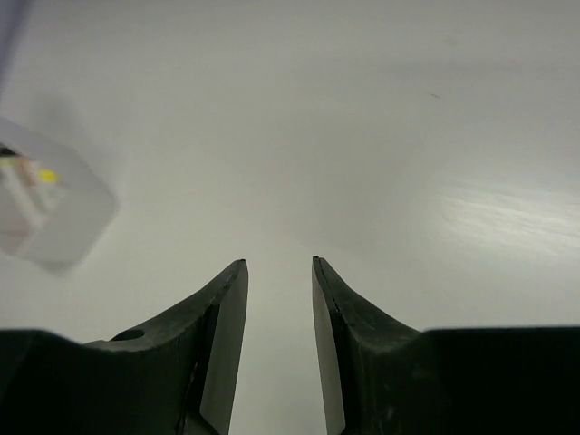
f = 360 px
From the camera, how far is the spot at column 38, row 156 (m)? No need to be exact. 0.39
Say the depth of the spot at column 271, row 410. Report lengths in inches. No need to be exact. 12
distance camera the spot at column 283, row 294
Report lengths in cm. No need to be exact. 31
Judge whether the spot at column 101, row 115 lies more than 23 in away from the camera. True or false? False.
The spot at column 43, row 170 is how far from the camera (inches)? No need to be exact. 15
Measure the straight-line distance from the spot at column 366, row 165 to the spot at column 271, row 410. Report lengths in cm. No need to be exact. 22
